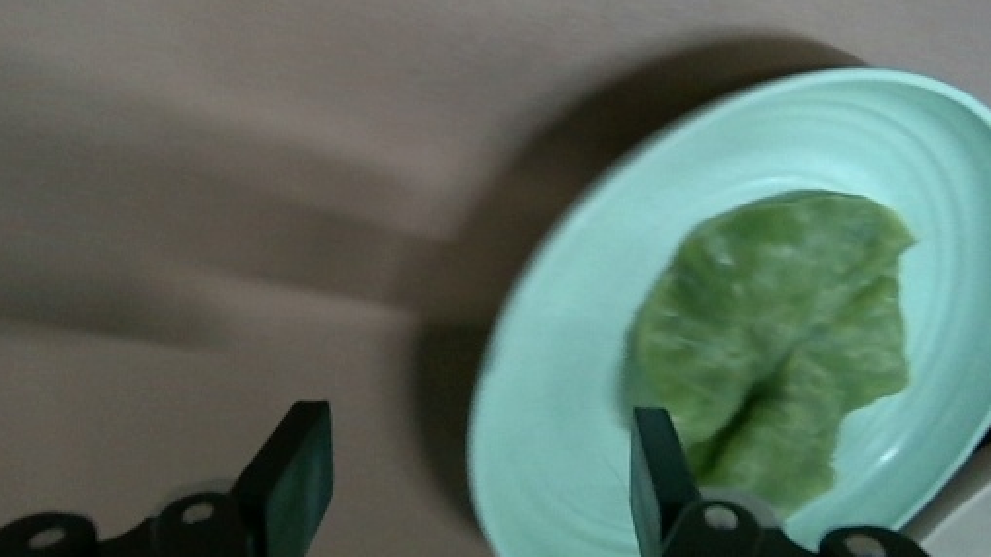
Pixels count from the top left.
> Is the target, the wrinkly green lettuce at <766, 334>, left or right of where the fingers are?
That's right.
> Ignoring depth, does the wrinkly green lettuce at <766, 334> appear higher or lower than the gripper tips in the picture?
The wrinkly green lettuce at <766, 334> is higher in the picture.
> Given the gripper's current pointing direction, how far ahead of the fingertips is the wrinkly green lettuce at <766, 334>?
6.7 cm more.
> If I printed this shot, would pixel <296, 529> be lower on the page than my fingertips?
Yes.
